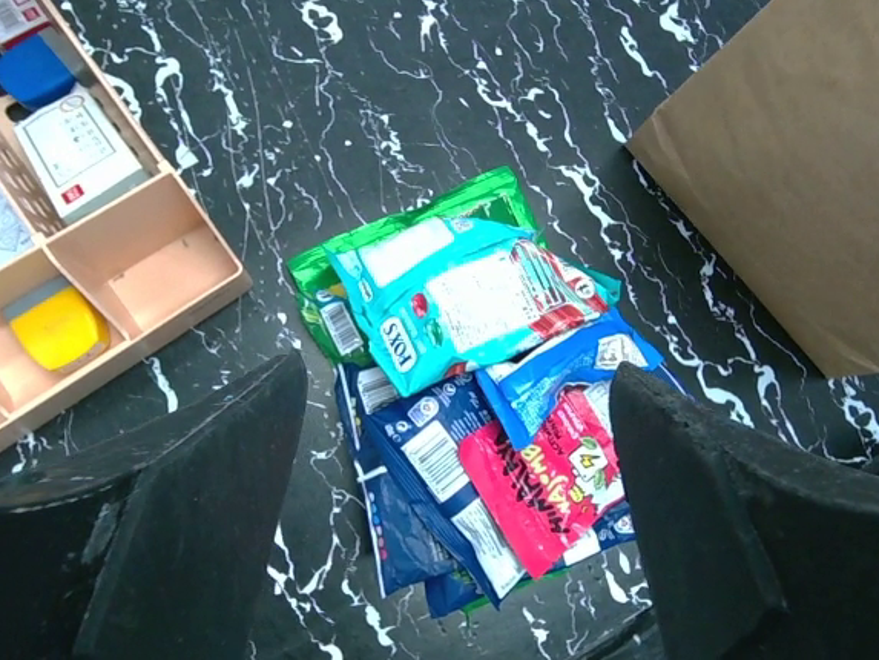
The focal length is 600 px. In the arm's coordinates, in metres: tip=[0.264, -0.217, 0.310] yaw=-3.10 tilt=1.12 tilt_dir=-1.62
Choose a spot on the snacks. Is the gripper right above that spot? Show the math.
Snacks: pixel (473, 384)
Spot straight below the gripper: (392, 413)
Gap right in the image: about 0.050 m
Gap up in the image: about 0.019 m
Image right, in the arm's axes = (cos(yaw), sin(yaw)) = (cos(-3.10), sin(-3.10)) = (-0.999, -0.042)
Image up, in the arm's axes = (-sin(yaw), cos(yaw)) = (0.042, -0.999)
Move = gap right * image right + gap up * image up = 0.050 * (-0.999, -0.042) + 0.019 * (0.042, -0.999) = (-0.049, -0.021) m
Target = tip + move = (0.264, -0.217) + (-0.049, -0.021) = (0.215, -0.238) m
Distance to move = sqrt((-0.049)^2 + (-0.021)^2) = 0.053 m
Lined up (within 0.02 m)? 0.053 >= 0.02, so no
